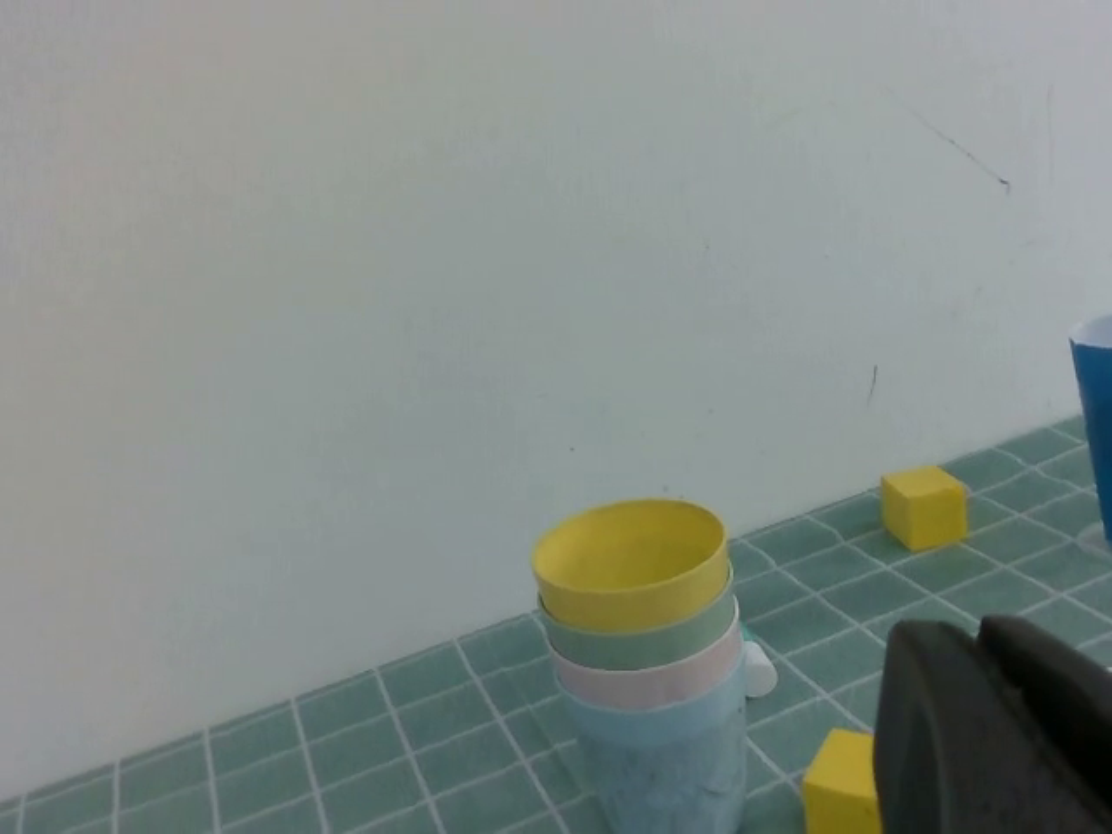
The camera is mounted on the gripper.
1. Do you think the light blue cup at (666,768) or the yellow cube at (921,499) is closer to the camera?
The nearer one is the light blue cup.
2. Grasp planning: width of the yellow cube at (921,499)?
Somewhere near 49 millimetres.
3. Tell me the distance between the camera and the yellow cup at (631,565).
Somewhere near 457 millimetres.
